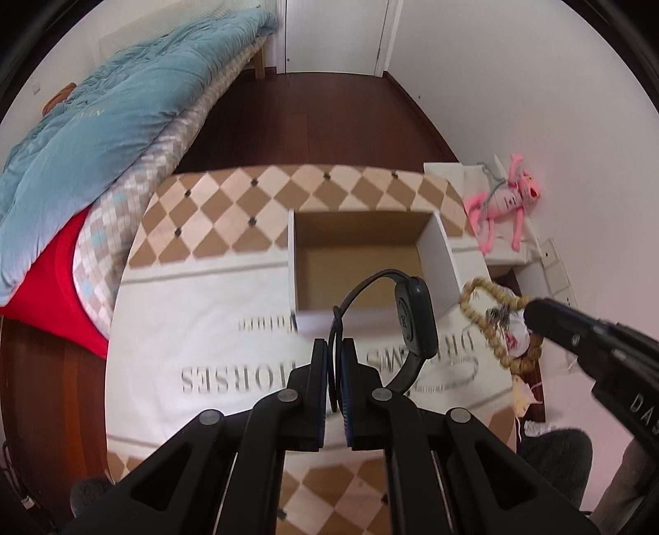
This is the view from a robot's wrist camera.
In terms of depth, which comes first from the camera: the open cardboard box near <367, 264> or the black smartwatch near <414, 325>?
Should be the black smartwatch.
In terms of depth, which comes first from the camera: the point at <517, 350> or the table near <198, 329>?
Should be the table near <198, 329>.
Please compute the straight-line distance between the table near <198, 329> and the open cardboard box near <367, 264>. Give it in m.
About 0.232 m apart.
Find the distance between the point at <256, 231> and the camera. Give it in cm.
Its depth is about 34.2 cm.
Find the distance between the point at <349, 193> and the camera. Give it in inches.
It's about 15.2 in away.
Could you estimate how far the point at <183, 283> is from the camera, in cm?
I'd say 29.9 cm.
